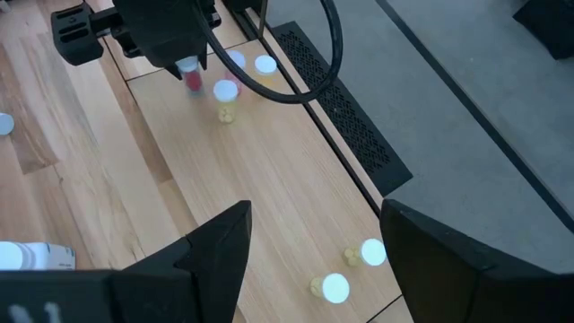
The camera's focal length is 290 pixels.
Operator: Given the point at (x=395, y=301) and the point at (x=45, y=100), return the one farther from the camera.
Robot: point at (x=45, y=100)
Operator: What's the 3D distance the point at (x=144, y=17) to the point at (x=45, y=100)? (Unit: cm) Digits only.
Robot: 30.0
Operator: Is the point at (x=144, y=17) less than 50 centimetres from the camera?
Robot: Yes.
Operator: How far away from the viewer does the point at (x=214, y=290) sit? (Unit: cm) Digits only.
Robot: 7.0
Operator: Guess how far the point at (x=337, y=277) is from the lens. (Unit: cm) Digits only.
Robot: 29.4
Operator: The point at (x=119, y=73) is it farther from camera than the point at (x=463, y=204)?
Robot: No.
